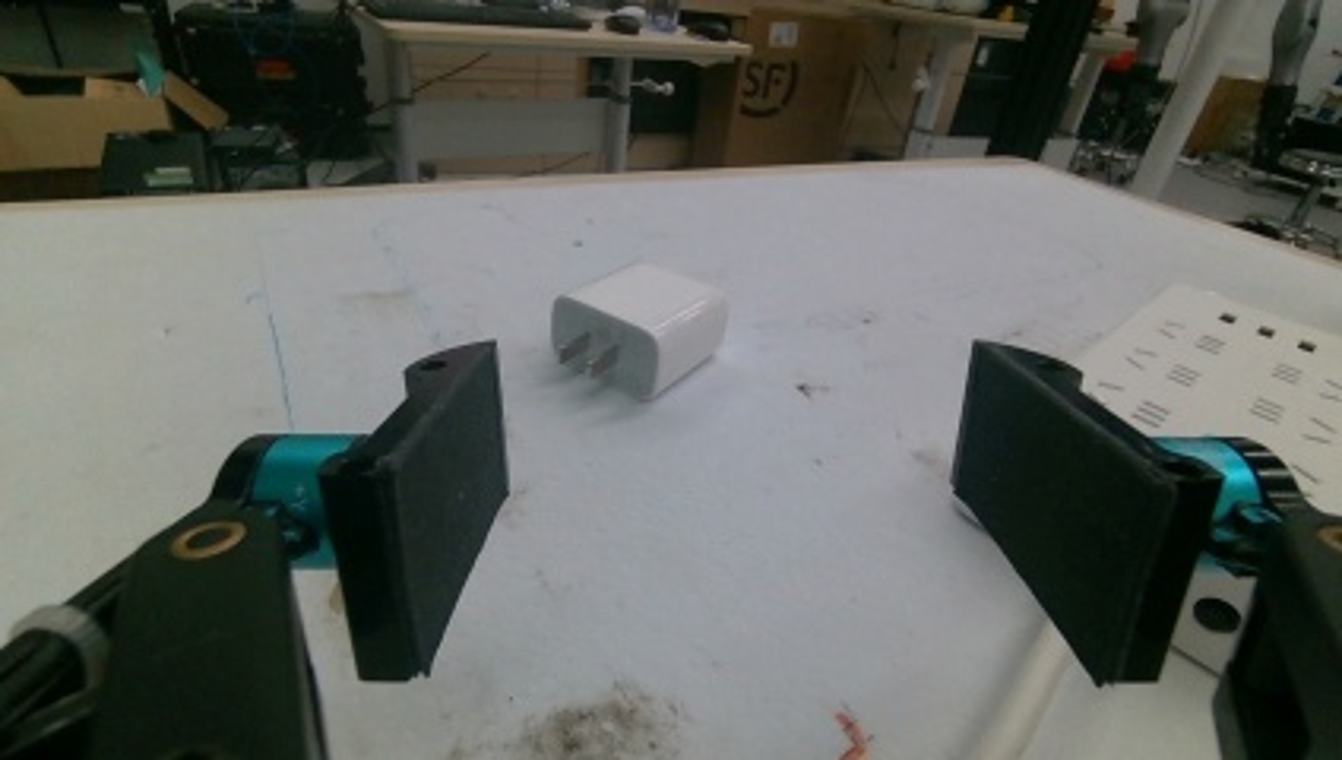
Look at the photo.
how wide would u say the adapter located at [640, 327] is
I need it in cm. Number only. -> 5.8
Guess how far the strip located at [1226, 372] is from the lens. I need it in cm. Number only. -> 25.0
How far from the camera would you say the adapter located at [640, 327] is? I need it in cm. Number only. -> 22.9
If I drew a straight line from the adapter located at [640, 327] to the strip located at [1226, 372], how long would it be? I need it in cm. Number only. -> 21.5
